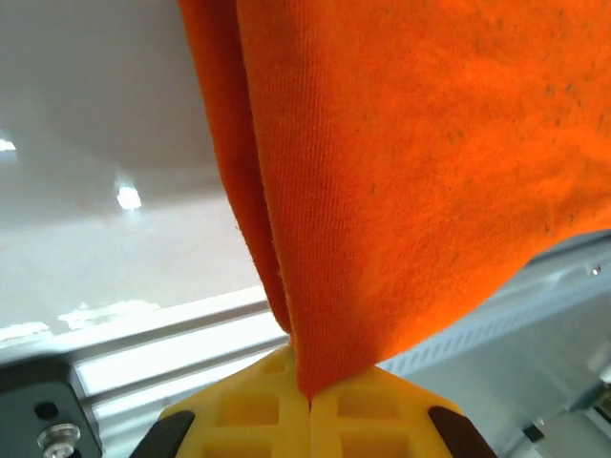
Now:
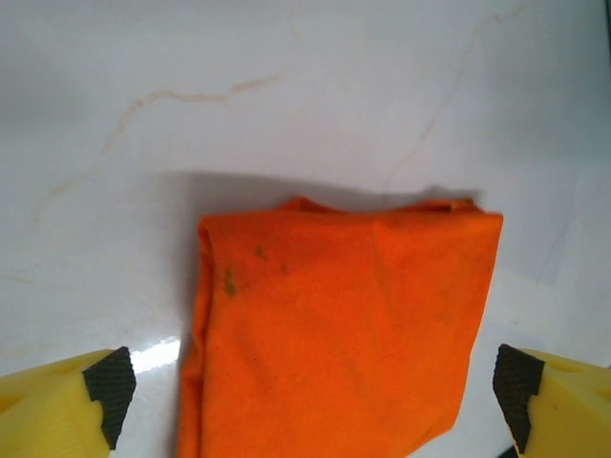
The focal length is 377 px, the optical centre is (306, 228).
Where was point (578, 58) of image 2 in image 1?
out of view
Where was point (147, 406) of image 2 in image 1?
out of view
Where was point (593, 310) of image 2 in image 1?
out of view
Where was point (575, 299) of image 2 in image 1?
out of view
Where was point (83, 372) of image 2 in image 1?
on the gripper
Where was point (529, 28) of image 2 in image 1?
out of view
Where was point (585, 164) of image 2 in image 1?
out of view
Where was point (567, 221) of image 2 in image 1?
out of view
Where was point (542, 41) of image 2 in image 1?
out of view
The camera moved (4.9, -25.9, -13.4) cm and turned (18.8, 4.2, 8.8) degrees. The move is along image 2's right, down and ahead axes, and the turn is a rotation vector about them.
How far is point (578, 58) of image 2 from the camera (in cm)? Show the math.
Same point in image 1: out of view, so can't triangulate
Depth by eye ≈ 34.5 cm
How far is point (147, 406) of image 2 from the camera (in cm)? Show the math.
Same point in image 1: out of view, so can't triangulate
Depth by eye ≈ 19.4 cm
